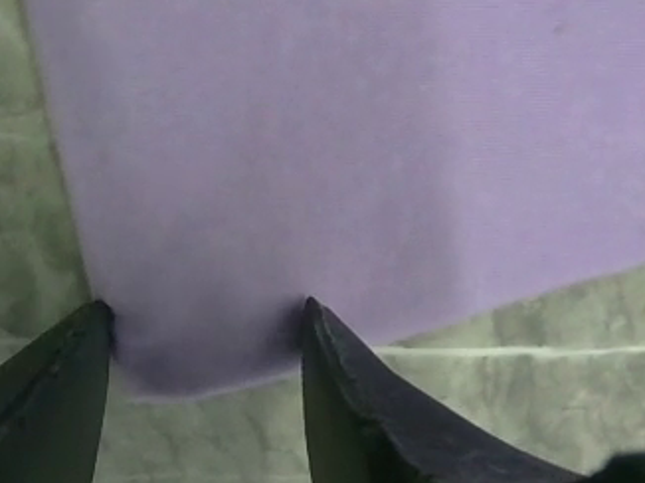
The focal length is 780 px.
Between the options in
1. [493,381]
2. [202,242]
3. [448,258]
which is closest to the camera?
[202,242]

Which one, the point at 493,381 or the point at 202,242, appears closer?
the point at 202,242

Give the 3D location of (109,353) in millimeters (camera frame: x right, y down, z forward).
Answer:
(-41, 21, 146)

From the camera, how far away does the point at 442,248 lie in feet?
0.544

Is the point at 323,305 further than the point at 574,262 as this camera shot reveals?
No

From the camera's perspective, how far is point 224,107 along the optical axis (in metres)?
0.135

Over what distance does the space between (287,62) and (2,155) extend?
0.171 feet

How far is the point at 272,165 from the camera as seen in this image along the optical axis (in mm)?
143

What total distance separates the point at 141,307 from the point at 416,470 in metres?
0.083

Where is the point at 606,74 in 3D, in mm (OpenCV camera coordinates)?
(58, -34, 167)

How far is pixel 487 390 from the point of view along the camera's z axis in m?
0.201

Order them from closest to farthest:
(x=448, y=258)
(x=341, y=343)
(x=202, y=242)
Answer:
(x=341, y=343), (x=202, y=242), (x=448, y=258)

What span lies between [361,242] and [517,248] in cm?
4.0

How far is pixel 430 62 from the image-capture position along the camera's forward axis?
0.147 m

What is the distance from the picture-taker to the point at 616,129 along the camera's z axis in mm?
174

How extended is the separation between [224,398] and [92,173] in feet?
0.200

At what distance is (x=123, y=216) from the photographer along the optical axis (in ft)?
0.452

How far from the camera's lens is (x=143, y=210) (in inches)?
5.43

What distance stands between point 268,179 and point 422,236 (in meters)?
0.037

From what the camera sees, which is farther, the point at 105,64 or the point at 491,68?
the point at 491,68

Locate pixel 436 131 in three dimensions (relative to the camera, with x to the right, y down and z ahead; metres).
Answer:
(0.022, -0.021, 0.154)

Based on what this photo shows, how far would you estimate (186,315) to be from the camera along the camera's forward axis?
0.148 meters

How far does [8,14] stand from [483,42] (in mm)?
86
